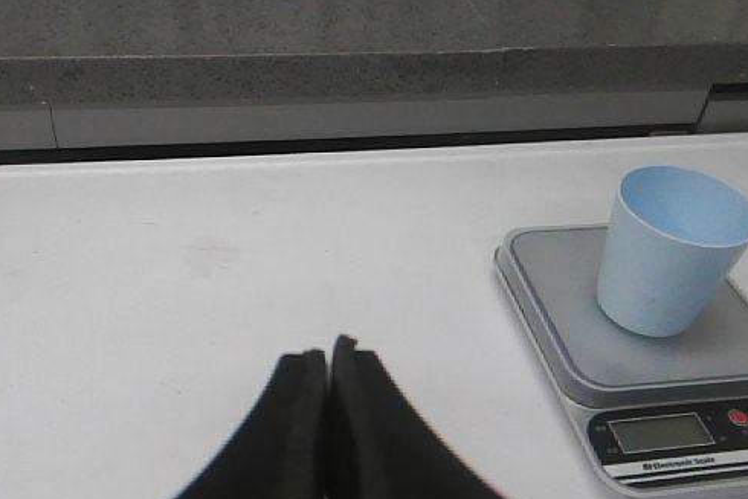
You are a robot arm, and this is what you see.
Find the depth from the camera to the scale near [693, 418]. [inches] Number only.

16.8

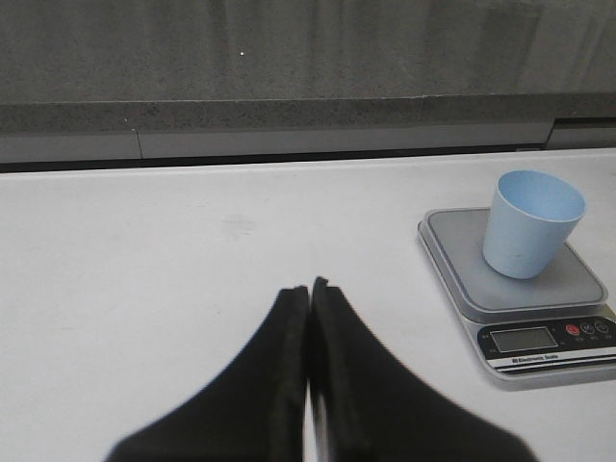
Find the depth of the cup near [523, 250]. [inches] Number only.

16.6

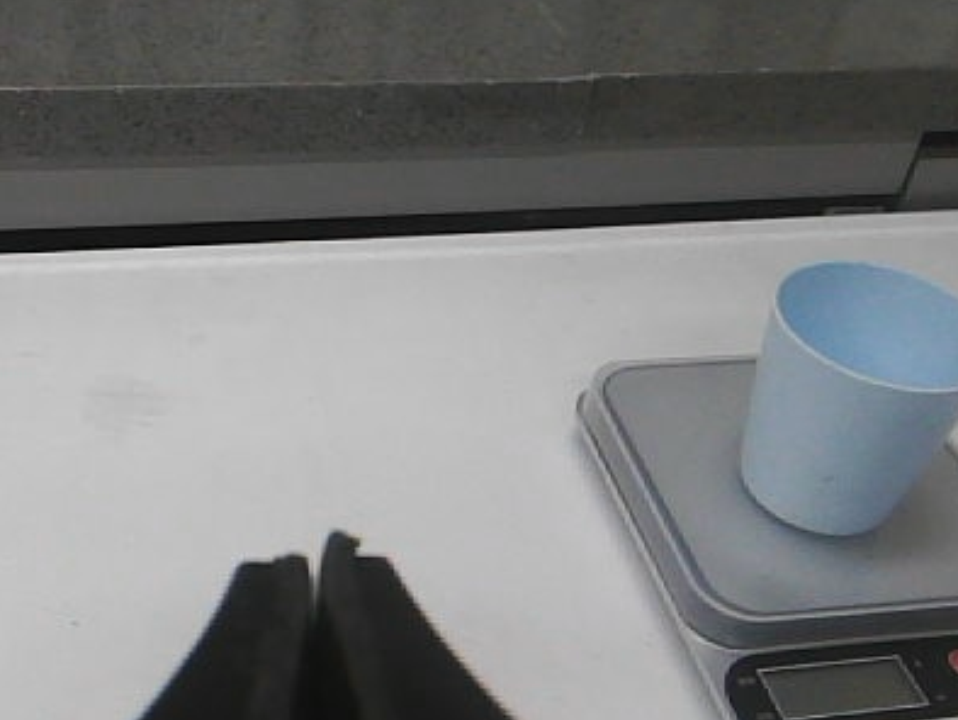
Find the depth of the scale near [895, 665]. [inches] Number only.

16.8

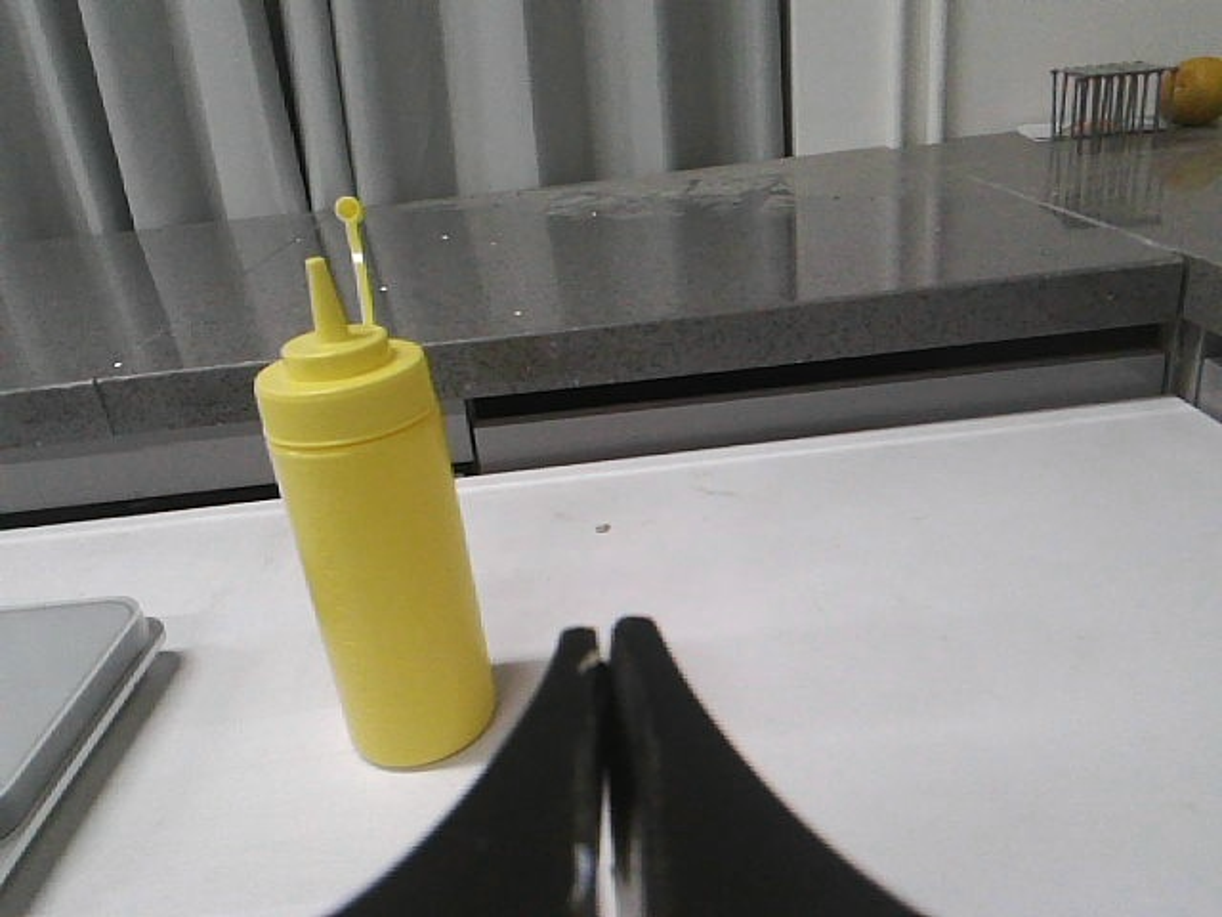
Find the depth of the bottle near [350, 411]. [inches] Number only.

12.4

